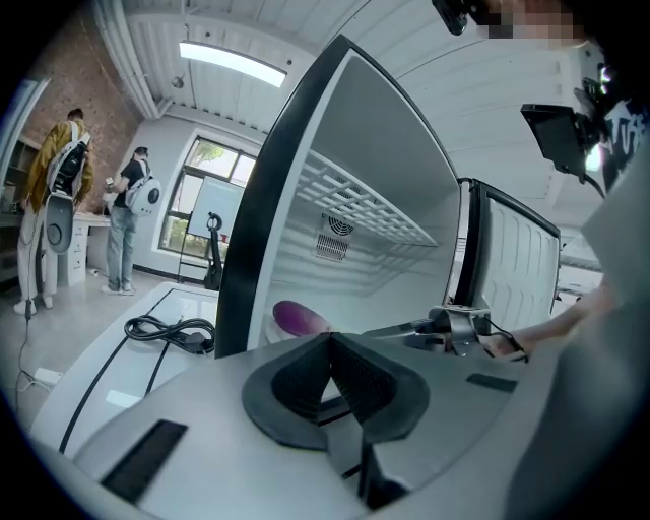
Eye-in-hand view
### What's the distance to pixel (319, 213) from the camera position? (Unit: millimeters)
332 millimeters

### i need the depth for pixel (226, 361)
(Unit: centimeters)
6.5 centimeters

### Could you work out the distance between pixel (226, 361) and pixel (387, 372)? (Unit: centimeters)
8.2 centimeters

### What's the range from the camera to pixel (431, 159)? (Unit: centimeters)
24.2 centimeters

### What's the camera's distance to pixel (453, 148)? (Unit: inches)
59.0 inches

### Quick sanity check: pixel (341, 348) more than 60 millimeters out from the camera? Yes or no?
yes

